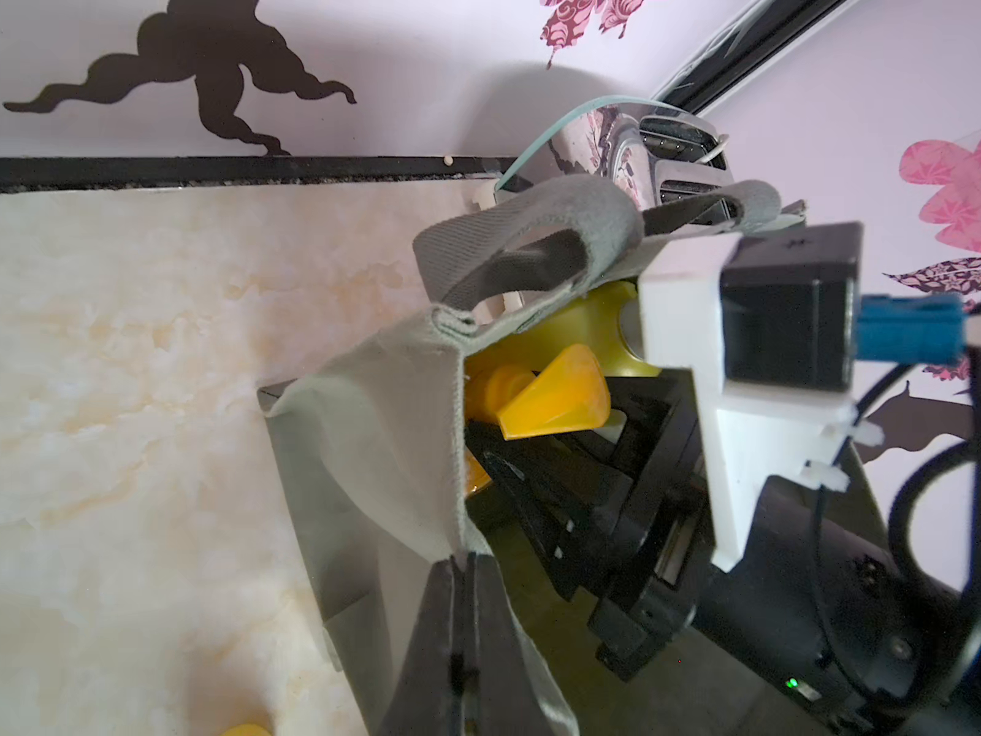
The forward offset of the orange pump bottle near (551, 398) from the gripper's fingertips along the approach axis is 3.1 in.
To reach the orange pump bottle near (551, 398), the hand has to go right.
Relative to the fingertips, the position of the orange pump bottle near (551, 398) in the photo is higher.
